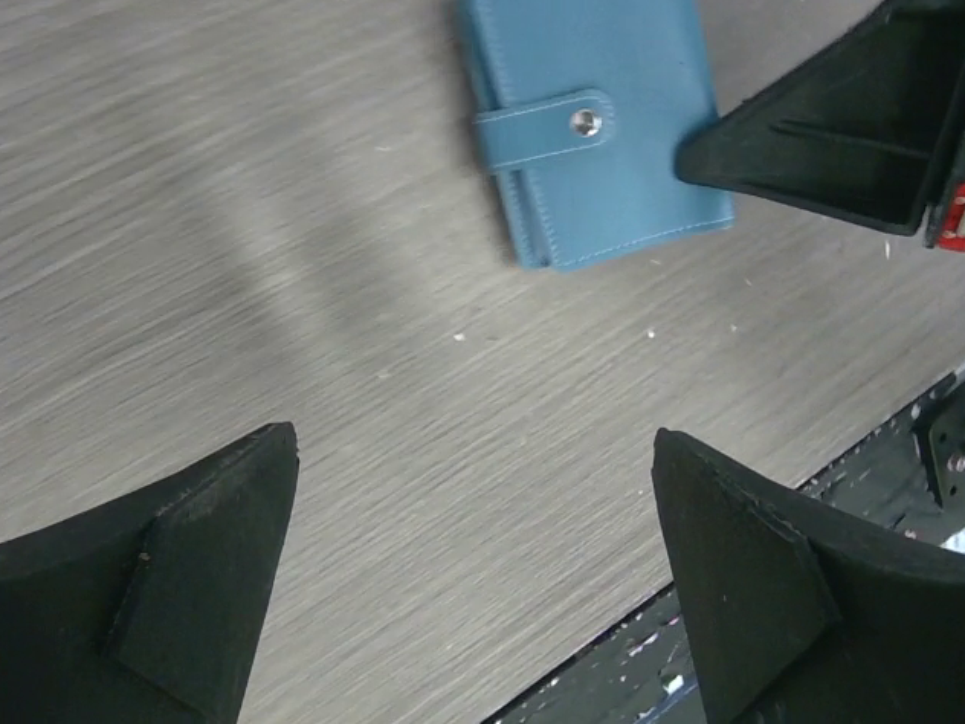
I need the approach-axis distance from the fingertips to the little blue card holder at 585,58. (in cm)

Something like 14.4 cm.

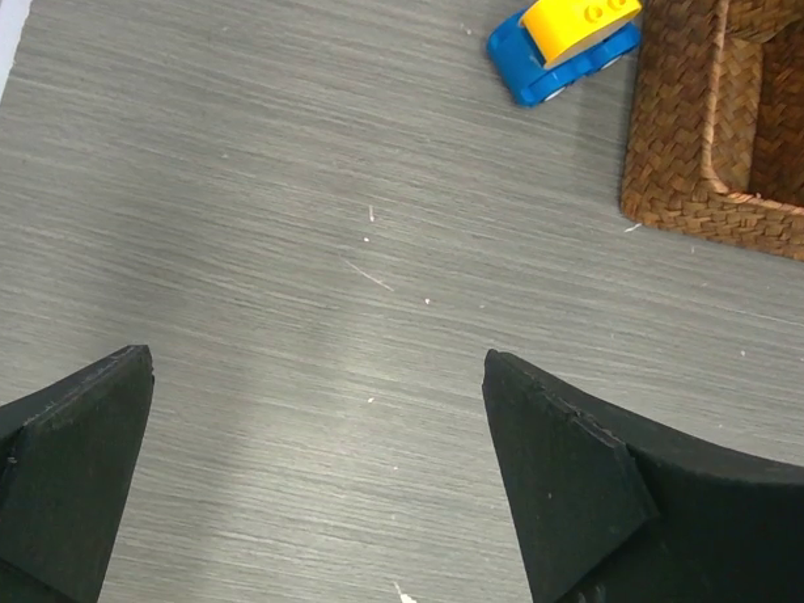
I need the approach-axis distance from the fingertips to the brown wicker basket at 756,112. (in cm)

Something like 27.2 cm.

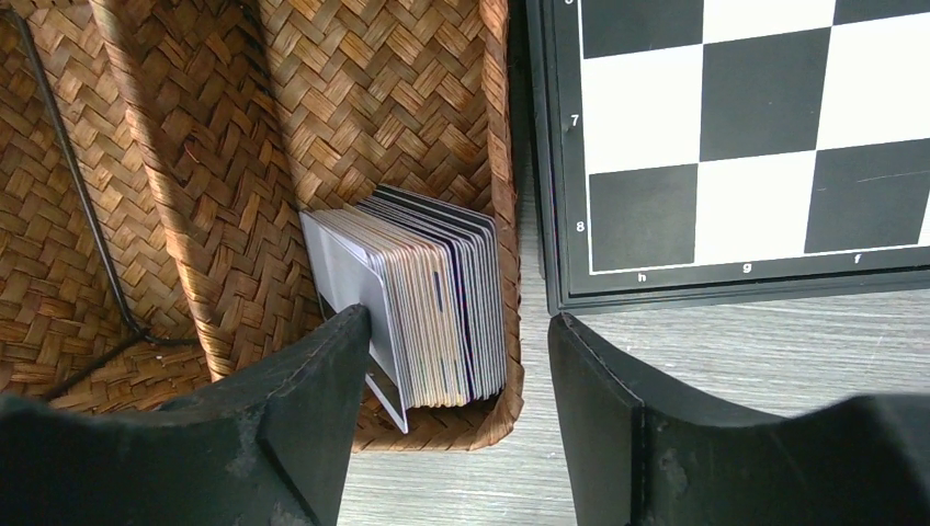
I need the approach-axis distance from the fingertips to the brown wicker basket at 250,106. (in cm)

Something like 7.2 cm.

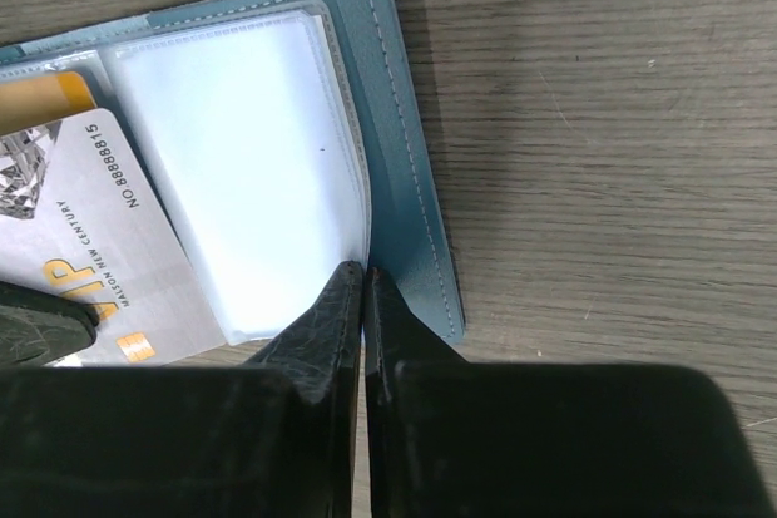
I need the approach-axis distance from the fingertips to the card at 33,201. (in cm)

Something like 1.0 cm.

